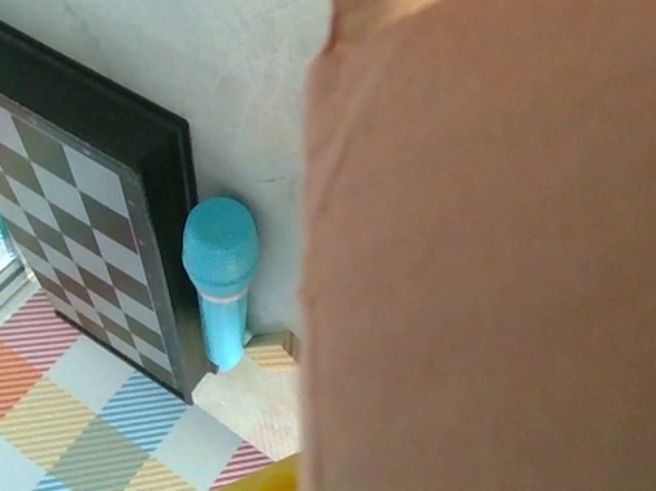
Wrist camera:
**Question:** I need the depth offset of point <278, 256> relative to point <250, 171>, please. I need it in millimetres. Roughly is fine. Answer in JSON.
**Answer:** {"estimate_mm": 51}

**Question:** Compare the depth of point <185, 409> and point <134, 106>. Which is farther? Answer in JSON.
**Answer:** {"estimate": "point <185, 409>"}

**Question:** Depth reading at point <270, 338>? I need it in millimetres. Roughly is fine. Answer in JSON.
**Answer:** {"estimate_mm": 467}

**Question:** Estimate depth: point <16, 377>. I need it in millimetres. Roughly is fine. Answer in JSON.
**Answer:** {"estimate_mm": 774}

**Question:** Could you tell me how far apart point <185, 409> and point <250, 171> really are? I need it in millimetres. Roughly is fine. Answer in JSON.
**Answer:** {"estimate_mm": 570}

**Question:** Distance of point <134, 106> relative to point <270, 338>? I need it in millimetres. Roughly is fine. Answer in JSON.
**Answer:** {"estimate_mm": 208}

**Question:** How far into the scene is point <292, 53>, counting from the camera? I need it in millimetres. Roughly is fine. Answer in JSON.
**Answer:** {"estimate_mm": 256}

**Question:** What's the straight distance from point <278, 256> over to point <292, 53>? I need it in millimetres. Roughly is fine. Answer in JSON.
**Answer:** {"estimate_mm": 156}

